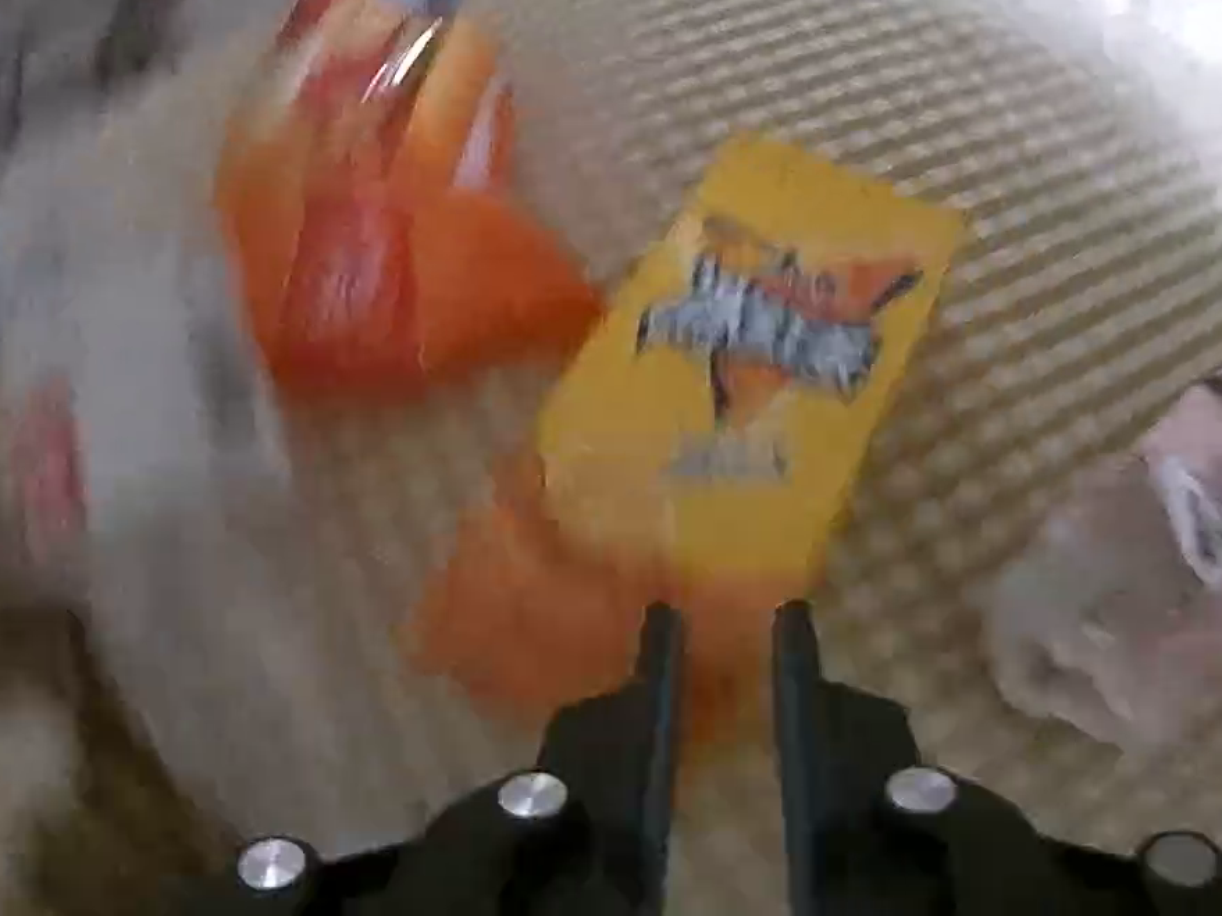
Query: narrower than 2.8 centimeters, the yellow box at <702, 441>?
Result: no
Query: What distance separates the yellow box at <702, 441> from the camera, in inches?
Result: Close to 5.8 inches.
